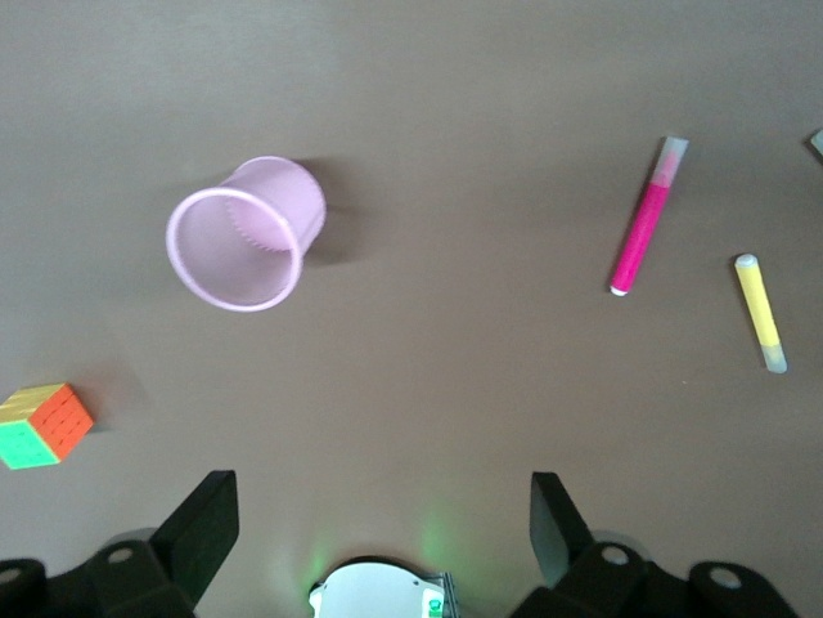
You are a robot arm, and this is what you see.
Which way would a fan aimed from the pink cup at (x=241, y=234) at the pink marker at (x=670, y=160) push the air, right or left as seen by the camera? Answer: right
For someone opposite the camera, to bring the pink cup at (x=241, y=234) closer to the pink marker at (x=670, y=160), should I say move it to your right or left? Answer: left
